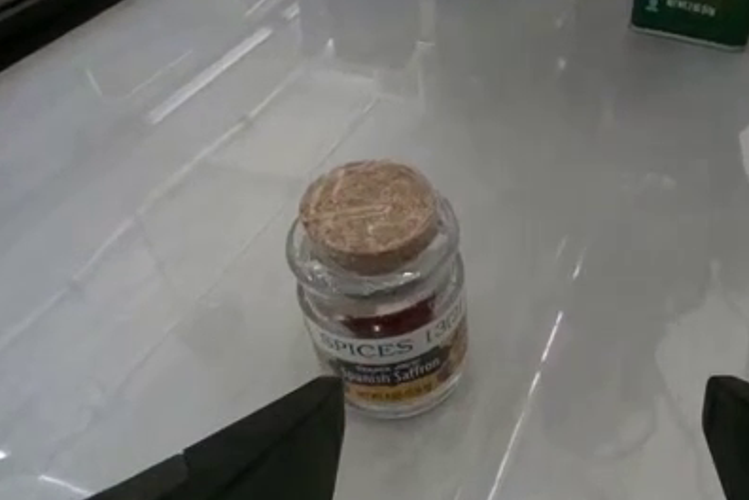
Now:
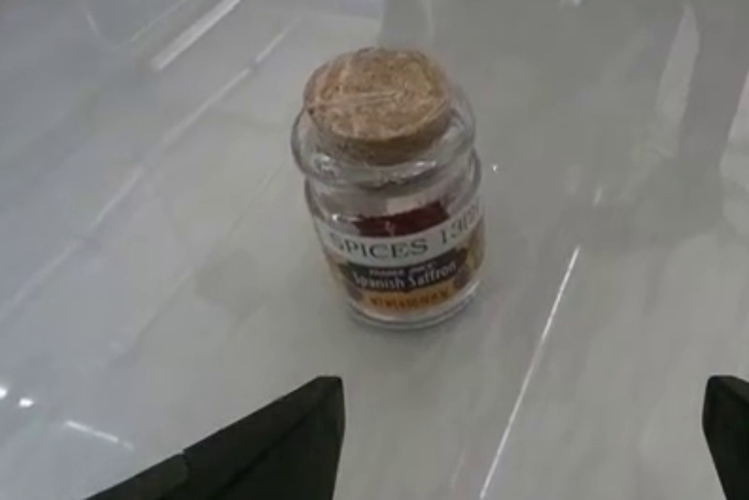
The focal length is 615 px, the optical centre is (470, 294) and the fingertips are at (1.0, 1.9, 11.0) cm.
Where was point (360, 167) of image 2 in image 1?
[350, 277]
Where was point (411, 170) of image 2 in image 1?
[397, 280]
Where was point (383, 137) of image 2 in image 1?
[372, 251]
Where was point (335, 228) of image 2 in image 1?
[326, 329]
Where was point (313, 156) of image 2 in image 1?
[306, 263]
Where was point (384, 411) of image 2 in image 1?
[368, 497]
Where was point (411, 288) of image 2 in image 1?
[396, 383]
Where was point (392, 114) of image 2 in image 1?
[381, 229]
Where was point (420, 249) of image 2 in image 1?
[406, 348]
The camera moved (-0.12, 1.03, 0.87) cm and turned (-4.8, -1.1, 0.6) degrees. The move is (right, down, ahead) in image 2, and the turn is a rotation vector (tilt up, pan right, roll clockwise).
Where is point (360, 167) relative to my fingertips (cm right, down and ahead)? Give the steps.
Same point in image 1: (350, 277)
Lens distortion: small
Without the rotation = (350, 277) rotated by (4.8, 1.1, -0.6) degrees = (361, 227)
Shift in y = 227 - 167 = 60 px
Pixels from centre = 227 - 294 = -67 px
Depth = (focal length × move down - pixels from centre × move ahead) / shift = (615 × 1.03 - (-67) × 0.87) / 60 = (633.45 - (-58.29)) / 60 = 691.74 / 60 = 11.5 cm
Right of the camera = (x - centre x) × depth / focal length = (360 - 470) × 11.5 / 615 = -2.1 cm
Down from the camera = (y - centre y) × depth / focal length = (167 - 294) × 11.5 / 615 = -2.4 cm
Offset = (right, down, depth) - fingertips = (-2.1, -2.4, 11.5) - (1.0, 1.9, 11.0) = (-3.1, -4.3, 0.5) cm
Is that point where the fingertips would close? no
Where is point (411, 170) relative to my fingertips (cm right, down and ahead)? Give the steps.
Same point in image 1: (397, 280)
Lens distortion: small
Without the rotation = (397, 280) rotated by (4.8, 1.1, -0.6) degrees = (408, 229)
Shift in y = 229 - 170 = 59 px
Pixels from centre = 229 - 294 = -65 px
Depth = (focal length × move down - pixels from centre × move ahead) / shift = (615 × 1.03 - (-65) × 0.87) / 59 = (633.45 - (-56.55)) / 59 = 690 / 59 = 11.7 cm
Right of the camera = (x - centre x) × depth / focal length = (411 - 470) × 11.7 / 615 = -1.1 cm
Down from the camera = (y - centre y) × depth / focal length = (170 - 294) × 11.7 / 615 = -2.4 cm
Offset = (right, down, depth) - fingertips = (-1.1, -2.4, 11.7) - (1.0, 1.9, 11.0) = (-2.1, -4.3, 0.7) cm
Is that point where the fingertips would close? no
